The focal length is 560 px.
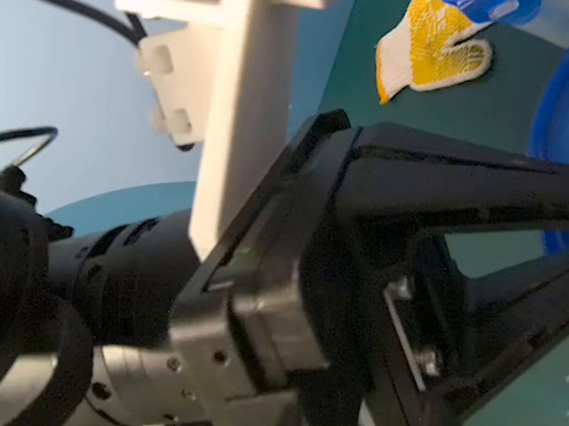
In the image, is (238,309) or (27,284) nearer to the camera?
(238,309)

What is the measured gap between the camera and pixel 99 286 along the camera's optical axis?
0.519 feet

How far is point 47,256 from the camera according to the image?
148 millimetres

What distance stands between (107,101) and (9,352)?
2.051 feet

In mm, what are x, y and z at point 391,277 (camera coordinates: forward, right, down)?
(131, 26, 13)

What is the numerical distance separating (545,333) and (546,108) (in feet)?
0.24

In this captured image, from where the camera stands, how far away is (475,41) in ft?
1.47

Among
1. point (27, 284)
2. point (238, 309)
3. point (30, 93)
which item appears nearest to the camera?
point (238, 309)

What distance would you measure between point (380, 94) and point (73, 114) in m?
0.39

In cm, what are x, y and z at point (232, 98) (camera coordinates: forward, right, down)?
(12.0, -1.0, -2.4)

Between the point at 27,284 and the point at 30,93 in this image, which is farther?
the point at 30,93

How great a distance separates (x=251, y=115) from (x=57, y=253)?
7.2 cm

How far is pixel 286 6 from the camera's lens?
0.404ft

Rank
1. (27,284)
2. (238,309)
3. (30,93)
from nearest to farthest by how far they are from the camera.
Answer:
(238,309) → (27,284) → (30,93)

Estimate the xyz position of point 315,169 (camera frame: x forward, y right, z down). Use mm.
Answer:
(134, 8, -11)

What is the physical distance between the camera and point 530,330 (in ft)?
0.44

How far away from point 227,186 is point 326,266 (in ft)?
0.10

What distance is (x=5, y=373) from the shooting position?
0.482 feet

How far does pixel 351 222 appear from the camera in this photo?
4.89 inches

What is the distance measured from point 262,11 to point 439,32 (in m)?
0.41

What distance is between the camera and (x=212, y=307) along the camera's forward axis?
0.11 metres

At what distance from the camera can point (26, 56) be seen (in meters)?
0.69
